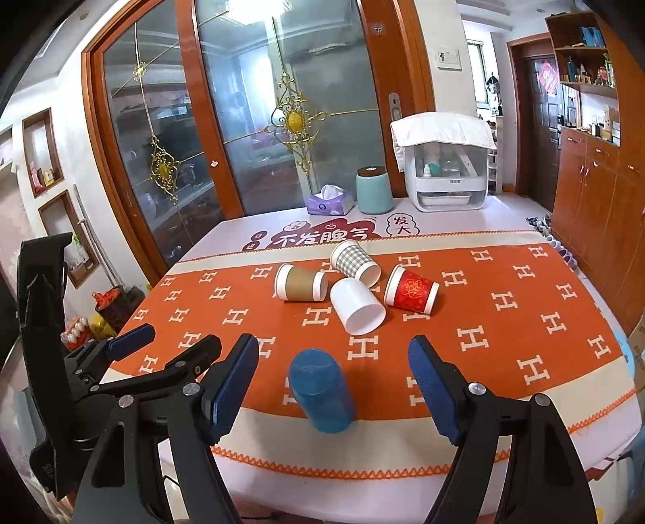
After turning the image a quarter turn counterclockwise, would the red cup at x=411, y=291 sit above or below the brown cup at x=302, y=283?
above
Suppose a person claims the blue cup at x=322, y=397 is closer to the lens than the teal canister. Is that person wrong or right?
right
